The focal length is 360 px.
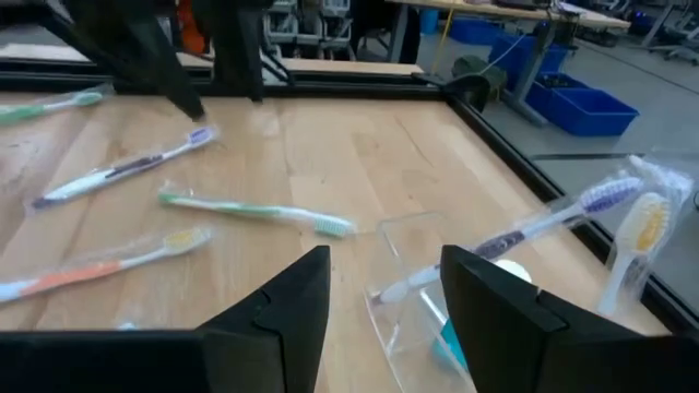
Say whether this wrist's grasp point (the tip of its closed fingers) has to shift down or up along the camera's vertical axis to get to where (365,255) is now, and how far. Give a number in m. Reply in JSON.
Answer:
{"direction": "down", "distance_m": 0.035}

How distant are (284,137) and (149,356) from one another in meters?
0.447

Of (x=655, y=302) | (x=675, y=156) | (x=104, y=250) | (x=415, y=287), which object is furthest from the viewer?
(x=675, y=156)

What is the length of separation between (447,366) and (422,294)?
6.1cm

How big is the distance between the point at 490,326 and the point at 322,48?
2.192 metres

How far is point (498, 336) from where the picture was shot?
0.238ft

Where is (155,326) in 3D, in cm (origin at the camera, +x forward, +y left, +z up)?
(24.4, 13.7, -9.1)

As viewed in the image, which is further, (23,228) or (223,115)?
(223,115)

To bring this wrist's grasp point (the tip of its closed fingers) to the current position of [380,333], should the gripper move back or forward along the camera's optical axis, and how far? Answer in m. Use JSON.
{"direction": "forward", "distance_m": 0.155}

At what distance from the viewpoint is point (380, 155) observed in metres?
0.462

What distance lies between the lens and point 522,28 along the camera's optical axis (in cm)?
315.8

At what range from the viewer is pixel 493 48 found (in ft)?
10.001

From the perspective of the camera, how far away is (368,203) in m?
0.382

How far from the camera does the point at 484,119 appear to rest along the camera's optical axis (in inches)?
21.72

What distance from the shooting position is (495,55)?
304.3 centimetres

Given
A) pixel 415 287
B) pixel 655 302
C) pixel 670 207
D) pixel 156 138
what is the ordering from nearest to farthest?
pixel 670 207 → pixel 415 287 → pixel 655 302 → pixel 156 138

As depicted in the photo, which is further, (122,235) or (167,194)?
(167,194)

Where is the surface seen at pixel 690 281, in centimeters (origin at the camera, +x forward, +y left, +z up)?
(156.0, -152.1, -37.3)

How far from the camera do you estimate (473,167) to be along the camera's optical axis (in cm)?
47.1

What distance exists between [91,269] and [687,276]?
7.196 ft

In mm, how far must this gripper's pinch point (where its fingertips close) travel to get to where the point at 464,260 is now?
26

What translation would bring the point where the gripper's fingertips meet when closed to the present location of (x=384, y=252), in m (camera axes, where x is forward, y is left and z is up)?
(0.221, -0.021, -0.033)

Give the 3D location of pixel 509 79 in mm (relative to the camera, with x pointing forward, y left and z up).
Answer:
(2937, -1329, 997)

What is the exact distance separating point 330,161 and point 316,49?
1.825 meters

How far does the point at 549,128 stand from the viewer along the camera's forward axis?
8.634 feet

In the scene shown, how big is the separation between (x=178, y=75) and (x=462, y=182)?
0.341 metres
